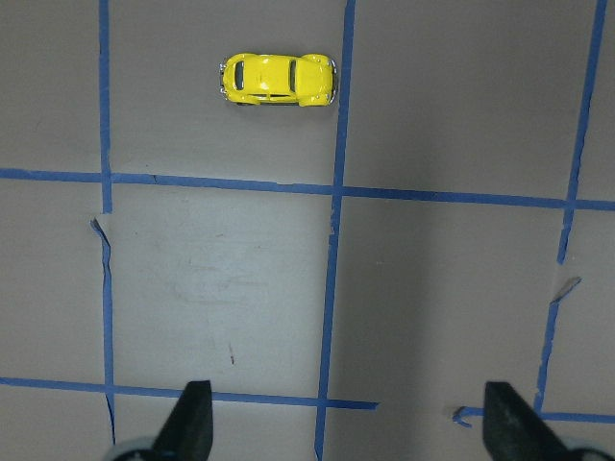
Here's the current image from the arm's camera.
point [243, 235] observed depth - 47.4 centimetres.
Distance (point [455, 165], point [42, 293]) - 46.3 centimetres.
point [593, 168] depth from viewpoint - 45.4 centimetres.
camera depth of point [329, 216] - 46.8 centimetres.
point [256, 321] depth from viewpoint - 48.9 centimetres.
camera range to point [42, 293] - 48.8 centimetres.
